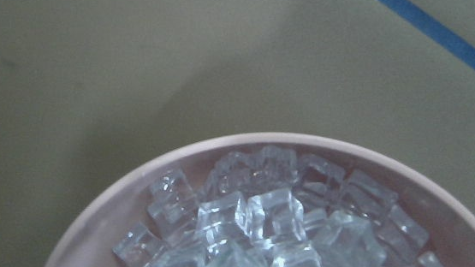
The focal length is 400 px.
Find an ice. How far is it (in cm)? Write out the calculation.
Location: (274, 213)
Endpoints: (249, 224), (302, 212)
Size in the image = √((302 − 249)² + (224 − 212)²) = 54 px
Actual size ≈ 2.6 cm
Distance = focal length × actual size / size in the image = 400 × 2.6 / 54 = 19.3 cm
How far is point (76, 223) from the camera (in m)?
0.15
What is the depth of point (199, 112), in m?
0.25
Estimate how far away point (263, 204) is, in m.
0.19
